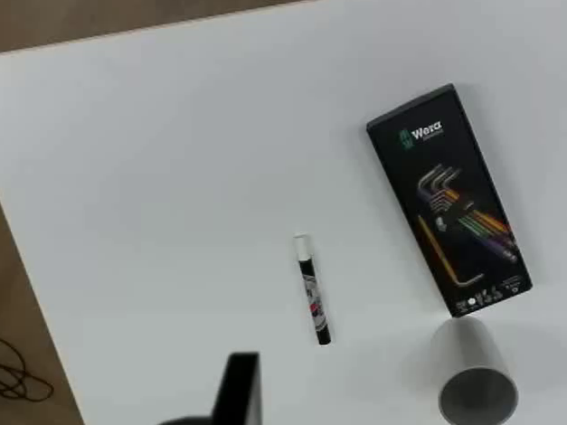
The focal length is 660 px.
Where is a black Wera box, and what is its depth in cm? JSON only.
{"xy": [420, 135], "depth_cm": 68.4}
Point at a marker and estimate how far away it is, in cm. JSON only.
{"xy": [300, 239], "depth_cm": 78.0}
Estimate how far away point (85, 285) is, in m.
0.83
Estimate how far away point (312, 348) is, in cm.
84.6
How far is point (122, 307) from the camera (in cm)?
83.7
